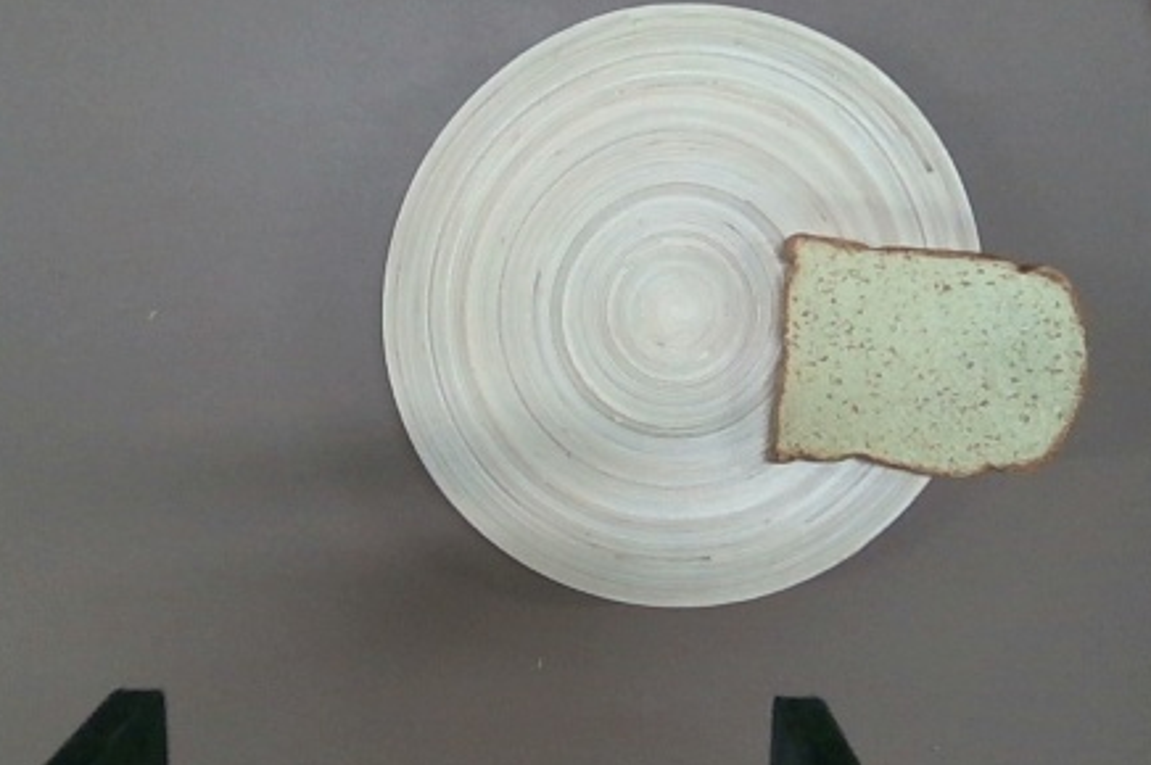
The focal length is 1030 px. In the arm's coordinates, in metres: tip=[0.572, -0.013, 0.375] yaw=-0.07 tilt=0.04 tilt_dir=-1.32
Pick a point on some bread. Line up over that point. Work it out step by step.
Bread: at (933, 362)
Spot straight below the gripper: (509, 358)
Error right in the picture ~ 0.206 m
Error up in the picture ~ -0.002 m
Picture right, in the arm's axes = (cos(yaw), sin(yaw)) = (cos(-0.07), sin(-0.07)) = (0.998, -0.070)
Picture up, in the arm's axes = (-sin(yaw), cos(yaw)) = (0.070, 0.998)
Move = error right * picture right + error up * picture up = 0.206 * (0.998, -0.070) + (-0.002) * (0.070, 0.998) = (0.205, -0.016) m
Goal = tip + move = (0.572, -0.013) + (0.205, -0.016) = (0.777, -0.029) m
Length of the move = sqrt(0.205**2 + (-0.016)**2) = 0.206 m
Already lined up (within 0.02 m)? 0.206 >= 0.02, so no
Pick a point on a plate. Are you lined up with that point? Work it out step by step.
Plate: at (597, 217)
Spot straight below the gripper: (509, 358)
Error right in the picture ~ 0.046 m
Error up in the picture ~ 0.070 m
Picture right, in the arm's axes = (cos(yaw), sin(yaw)) = (cos(-0.07), sin(-0.07)) = (0.998, -0.070)
Picture up, in the arm's axes = (-sin(yaw), cos(yaw)) = (0.070, 0.998)
Move = error right * picture right + error up * picture up = 0.046 * (0.998, -0.070) + 0.070 * (0.070, 0.998) = (0.051, 0.067) m
Goal = tip + move = (0.572, -0.013) + (0.051, 0.067) = (0.623, 0.054) m
Length of the move = sqrt(0.051**2 + 0.067**2) = 0.084 m
Lined up (within 0.02 m)? 0.084 >= 0.02, so no
